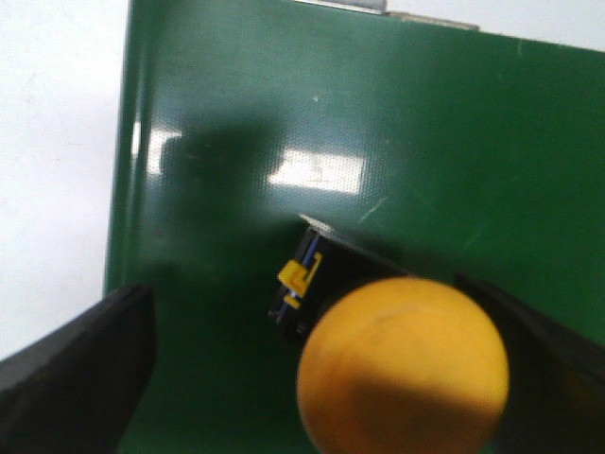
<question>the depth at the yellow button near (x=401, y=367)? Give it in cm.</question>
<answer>8.5</answer>
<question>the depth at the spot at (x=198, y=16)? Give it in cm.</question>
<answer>14.0</answer>
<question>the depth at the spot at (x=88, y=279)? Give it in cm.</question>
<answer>15.6</answer>
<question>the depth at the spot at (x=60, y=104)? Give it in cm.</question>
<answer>15.0</answer>
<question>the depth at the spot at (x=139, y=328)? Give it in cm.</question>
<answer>10.5</answer>
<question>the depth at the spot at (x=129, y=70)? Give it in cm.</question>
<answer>13.9</answer>
